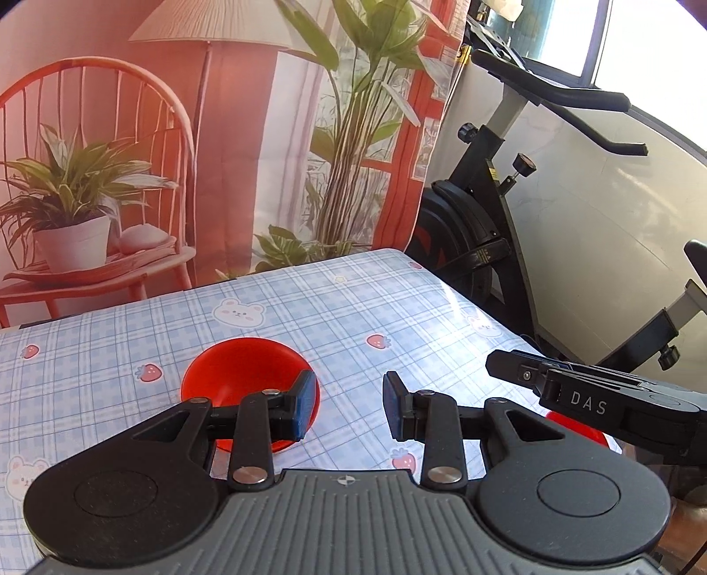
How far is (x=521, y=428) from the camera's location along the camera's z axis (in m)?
0.078

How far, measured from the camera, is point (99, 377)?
28.0cm

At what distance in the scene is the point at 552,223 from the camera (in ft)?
2.809

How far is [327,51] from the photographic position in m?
0.438

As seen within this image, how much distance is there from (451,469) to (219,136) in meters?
0.537

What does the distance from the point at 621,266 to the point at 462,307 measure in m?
0.622

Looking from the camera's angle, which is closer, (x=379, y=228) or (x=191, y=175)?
(x=191, y=175)

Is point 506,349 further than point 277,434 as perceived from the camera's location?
Yes

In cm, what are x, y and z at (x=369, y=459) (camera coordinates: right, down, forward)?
(2.2, 15.1, 28.6)

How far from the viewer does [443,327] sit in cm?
46.2

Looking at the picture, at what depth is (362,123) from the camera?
568mm

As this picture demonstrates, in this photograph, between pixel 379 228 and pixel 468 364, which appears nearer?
pixel 468 364

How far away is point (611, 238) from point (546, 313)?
333 millimetres

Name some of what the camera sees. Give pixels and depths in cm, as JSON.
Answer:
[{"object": "black exercise bike", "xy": [495, 230], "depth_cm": 73.5}, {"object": "red bowl", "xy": [241, 376], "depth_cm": 30.3}, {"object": "checked tablecloth", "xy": [336, 319], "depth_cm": 43.3}]

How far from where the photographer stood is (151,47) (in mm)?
292

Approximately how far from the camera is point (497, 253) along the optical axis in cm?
73.0

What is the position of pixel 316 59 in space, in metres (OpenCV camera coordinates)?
(-0.049, -0.394, 0.438)

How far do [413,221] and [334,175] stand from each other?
10.18 inches
